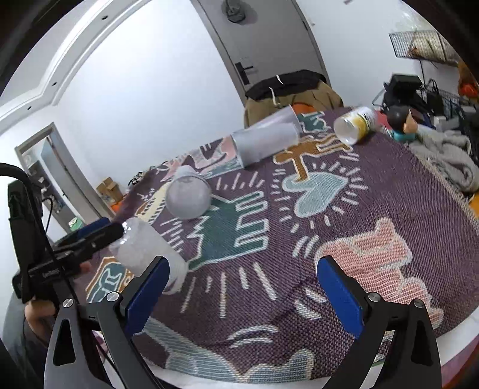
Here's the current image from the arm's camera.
**Planning a pinch grasp: is the cup at (188,193) narrower than the 20 cm finger gap? (Y/N)**
Y

**Identify the one closer to the camera: the cup at (188,193) or the patterned cloth. Tell me briefly.**
Closer: the patterned cloth

